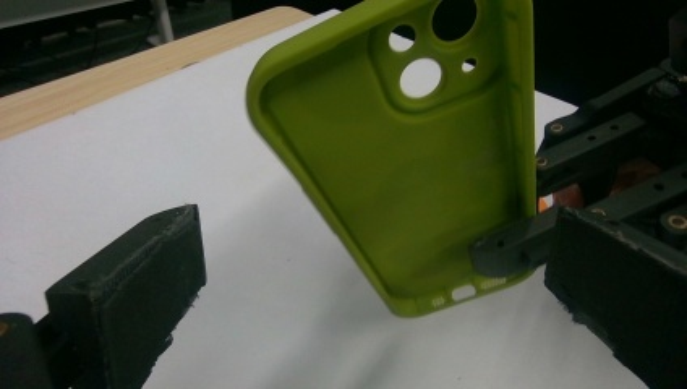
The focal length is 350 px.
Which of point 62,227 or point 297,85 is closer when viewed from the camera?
point 297,85

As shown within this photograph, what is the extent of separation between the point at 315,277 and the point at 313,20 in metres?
0.427

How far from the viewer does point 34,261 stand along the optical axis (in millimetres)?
216

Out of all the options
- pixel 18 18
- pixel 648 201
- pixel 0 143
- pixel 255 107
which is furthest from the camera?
pixel 18 18

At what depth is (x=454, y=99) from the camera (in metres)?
0.117

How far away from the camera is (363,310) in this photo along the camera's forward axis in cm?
22.4

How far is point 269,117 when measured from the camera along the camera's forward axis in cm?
10.5

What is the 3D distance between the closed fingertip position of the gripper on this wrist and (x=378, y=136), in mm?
29

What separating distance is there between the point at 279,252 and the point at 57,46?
2084 mm

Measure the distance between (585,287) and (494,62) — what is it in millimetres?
71

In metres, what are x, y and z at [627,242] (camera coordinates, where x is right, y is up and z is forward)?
(0.053, -0.009, 0.065)

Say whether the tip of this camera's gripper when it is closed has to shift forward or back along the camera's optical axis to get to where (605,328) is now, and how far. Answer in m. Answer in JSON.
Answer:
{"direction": "back", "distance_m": 0.041}

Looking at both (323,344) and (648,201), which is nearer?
(648,201)

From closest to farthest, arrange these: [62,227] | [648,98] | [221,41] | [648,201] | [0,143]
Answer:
1. [648,201]
2. [648,98]
3. [62,227]
4. [0,143]
5. [221,41]

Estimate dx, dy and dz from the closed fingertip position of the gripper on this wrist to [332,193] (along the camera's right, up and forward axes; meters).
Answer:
(-0.014, 0.008, 0.018)

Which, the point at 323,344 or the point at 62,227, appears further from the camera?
the point at 62,227

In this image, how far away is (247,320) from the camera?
0.210 metres

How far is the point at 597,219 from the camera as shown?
0.237ft

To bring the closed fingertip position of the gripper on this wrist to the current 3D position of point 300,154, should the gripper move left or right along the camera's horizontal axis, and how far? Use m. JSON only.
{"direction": "left", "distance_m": 0.024}

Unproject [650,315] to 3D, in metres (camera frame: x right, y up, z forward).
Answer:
(0.055, -0.022, 0.063)

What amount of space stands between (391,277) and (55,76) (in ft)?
6.348

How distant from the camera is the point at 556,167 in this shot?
6.09 inches

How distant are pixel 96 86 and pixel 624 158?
0.465 meters

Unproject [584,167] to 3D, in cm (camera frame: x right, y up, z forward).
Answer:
(10.8, 1.2, 15.7)

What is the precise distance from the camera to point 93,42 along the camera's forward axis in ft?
5.680

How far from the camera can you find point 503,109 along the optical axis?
120mm

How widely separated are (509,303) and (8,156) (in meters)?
0.388
